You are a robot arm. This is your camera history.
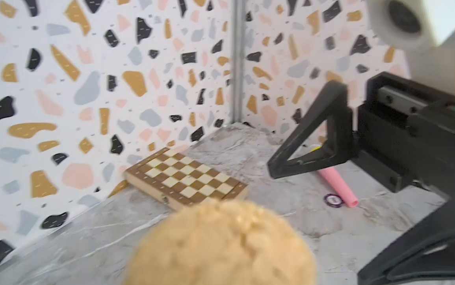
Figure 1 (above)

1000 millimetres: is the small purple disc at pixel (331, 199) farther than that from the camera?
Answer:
no
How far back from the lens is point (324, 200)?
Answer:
549 millimetres, roughly.
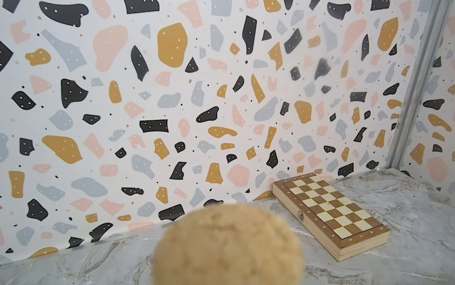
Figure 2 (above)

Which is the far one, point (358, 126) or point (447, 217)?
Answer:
Point (358, 126) is more distant.
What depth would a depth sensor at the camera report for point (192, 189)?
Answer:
I'd say 595 millimetres.
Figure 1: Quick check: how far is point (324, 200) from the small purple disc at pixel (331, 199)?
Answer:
About 16 millimetres, straight-line.
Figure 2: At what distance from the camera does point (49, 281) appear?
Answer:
Somewhere near 432 millimetres.
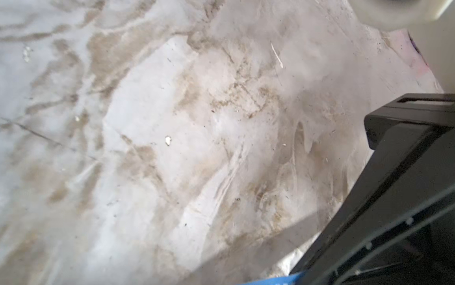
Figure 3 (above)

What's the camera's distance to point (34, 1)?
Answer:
That's 116 millimetres.
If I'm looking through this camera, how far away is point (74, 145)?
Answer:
It's 101 millimetres away.
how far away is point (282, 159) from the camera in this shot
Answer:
Roughly 159 millimetres.
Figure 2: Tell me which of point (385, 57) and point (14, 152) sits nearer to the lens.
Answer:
Point (14, 152) sits closer.
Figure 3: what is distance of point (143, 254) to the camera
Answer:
98 millimetres.
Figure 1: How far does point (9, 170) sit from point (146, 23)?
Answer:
Approximately 343 millimetres.
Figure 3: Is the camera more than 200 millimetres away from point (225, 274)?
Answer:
no
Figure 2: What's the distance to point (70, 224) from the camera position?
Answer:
About 518 millimetres from the camera.
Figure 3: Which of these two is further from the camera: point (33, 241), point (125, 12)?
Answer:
That would be point (125, 12).
